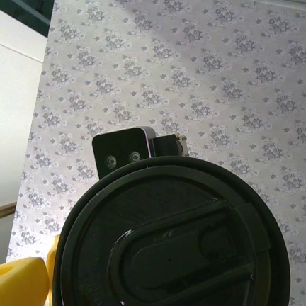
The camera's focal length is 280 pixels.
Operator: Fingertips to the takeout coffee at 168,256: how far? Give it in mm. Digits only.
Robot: 7
